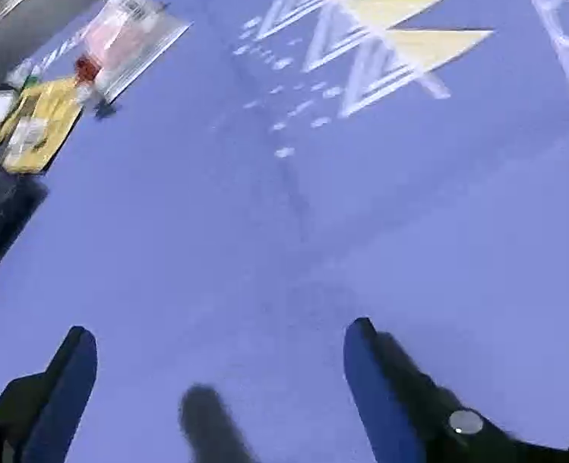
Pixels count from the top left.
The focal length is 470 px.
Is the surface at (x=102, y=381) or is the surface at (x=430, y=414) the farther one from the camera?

The surface at (x=102, y=381).

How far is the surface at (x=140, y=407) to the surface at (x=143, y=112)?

0.163m.

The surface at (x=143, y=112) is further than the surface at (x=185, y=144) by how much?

0.032m.

